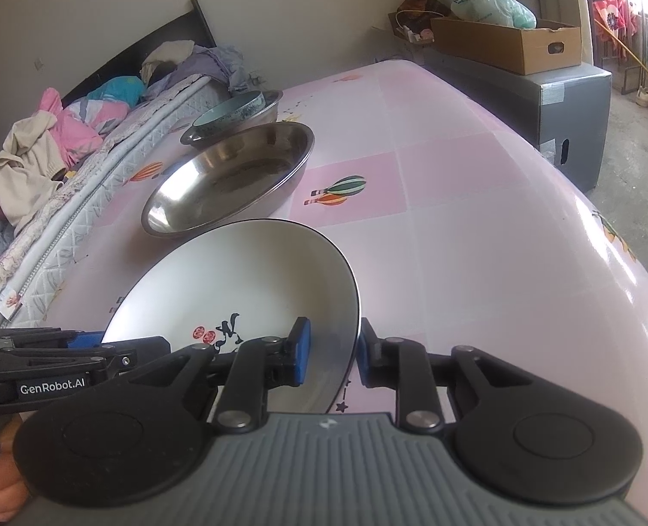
Query: which is deeper the cardboard box at (508, 44) or the quilted mattress at (88, 194)
Result: quilted mattress
Query: Which one is less deep in the scene, the grey cabinet at (573, 117) or point (549, 195)?
Result: point (549, 195)
Query: Checking: how far is the large steel basin at (229, 177) from my camera right now (inches)? Round it. Just the number.
Result: 14
Query: the depth at point (504, 27) (inches)? Round it. Just the number.
Result: 20
Query: What's the depth to point (427, 147) (inches)? Round it. Just the number.
Result: 11
Query: What's the camera depth reading for point (311, 190) (inches)? Round it. Just the number.
Result: 12
Query: Let me know the depth of point (419, 289). In inches, please. Round it. Just the number.
Result: 7
Query: Estimate the camera's range to point (465, 6). In inches, please. Round it. Just the number.
Result: 26
